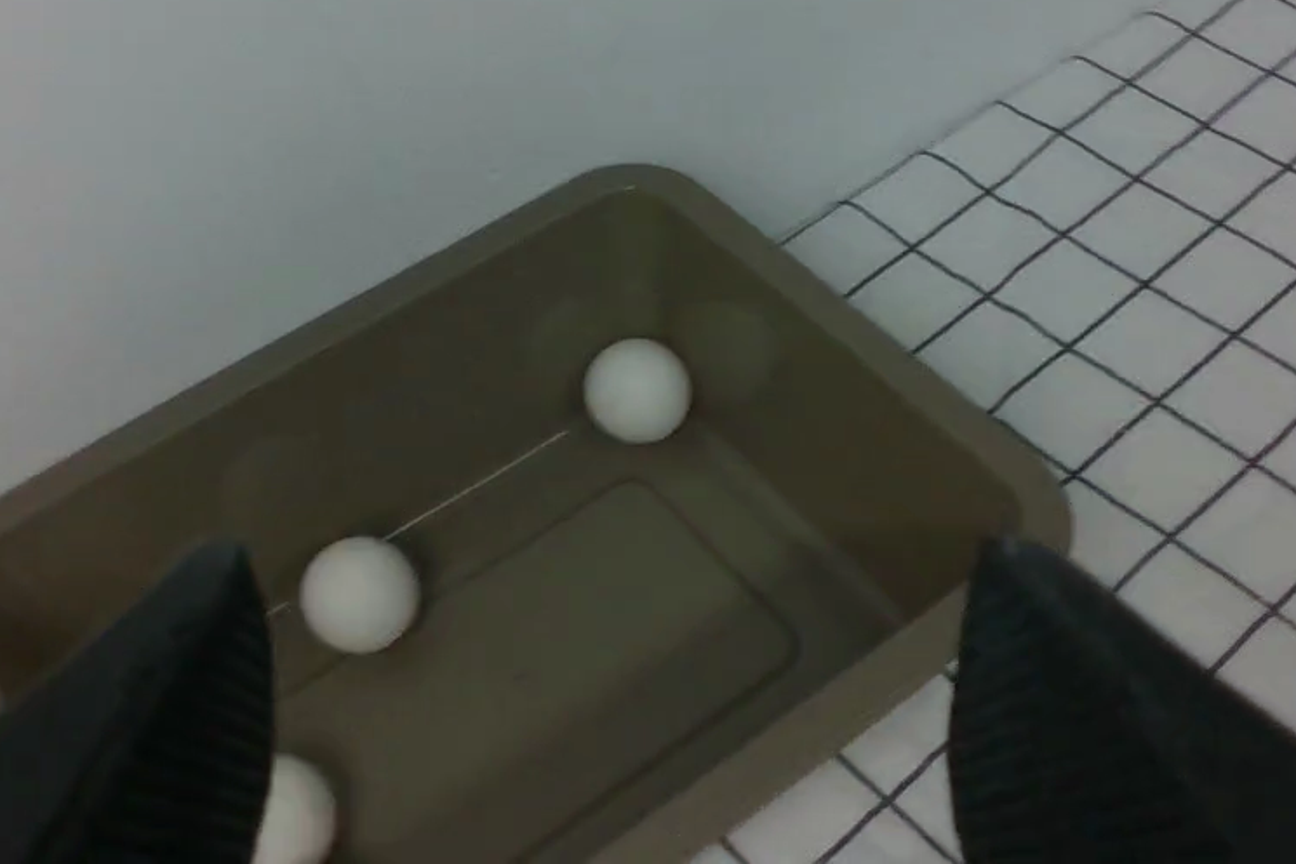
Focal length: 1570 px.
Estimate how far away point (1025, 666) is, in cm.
10.1
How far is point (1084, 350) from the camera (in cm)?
61.3
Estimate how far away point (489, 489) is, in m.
0.60
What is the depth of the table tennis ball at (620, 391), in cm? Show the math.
Real size ≈ 4.0 cm
Edges: (583, 391), (689, 391)
Size in pixels = 689 - 583 = 106 px
Distance = focal length · real size / size in pixels = 1570 · 4.0 / 106 = 59.2 cm
